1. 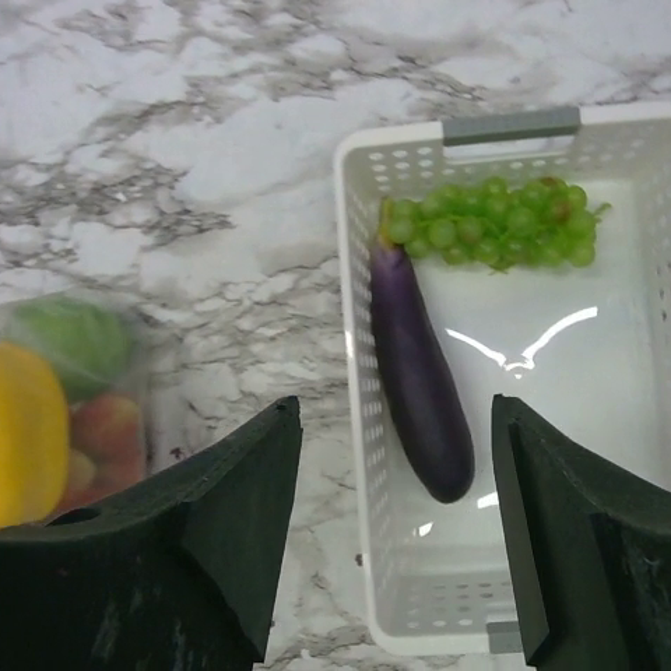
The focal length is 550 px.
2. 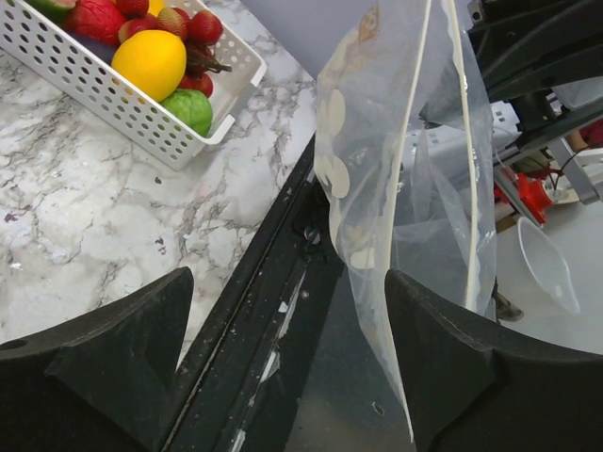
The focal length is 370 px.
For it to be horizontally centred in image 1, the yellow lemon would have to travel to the right.
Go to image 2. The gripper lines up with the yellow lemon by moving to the left.
